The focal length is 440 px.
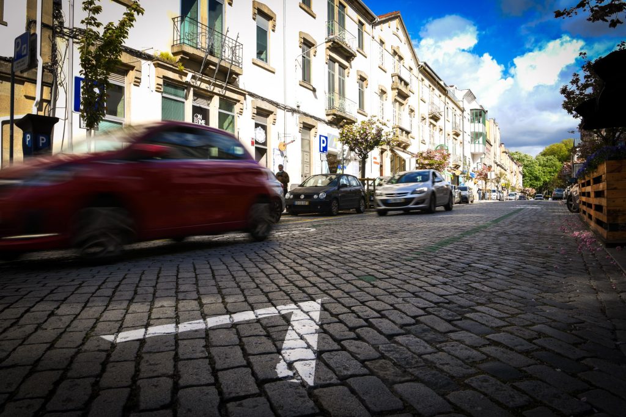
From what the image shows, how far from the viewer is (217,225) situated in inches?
259

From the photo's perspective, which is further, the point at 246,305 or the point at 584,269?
the point at 584,269

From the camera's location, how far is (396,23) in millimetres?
34406

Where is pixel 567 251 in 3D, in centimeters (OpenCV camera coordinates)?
(382, 64, 665)

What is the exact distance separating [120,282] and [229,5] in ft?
50.6

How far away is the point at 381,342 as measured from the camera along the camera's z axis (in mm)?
2699

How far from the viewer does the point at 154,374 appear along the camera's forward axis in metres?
2.21

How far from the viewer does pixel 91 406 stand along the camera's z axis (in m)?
1.89

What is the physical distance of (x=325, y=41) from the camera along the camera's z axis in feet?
72.9

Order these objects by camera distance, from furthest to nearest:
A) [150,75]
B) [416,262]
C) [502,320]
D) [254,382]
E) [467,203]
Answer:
[467,203] > [150,75] > [416,262] > [502,320] > [254,382]

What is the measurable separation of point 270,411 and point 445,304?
2107 millimetres

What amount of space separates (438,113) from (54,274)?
44929 millimetres

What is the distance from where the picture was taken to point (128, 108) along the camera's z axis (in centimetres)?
1320

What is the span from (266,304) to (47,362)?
1.54m

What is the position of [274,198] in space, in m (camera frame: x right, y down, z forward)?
(-0.67, -0.17, 7.82)

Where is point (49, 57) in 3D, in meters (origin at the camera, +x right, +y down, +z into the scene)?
(-6.65, -3.80, 11.16)

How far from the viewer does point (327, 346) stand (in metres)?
2.61

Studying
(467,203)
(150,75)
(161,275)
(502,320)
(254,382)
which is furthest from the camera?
(467,203)

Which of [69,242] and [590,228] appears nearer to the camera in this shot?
[69,242]

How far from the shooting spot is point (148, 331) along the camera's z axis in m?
2.83

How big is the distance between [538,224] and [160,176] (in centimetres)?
989

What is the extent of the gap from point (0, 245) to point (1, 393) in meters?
3.19

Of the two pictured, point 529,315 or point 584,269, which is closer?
point 529,315
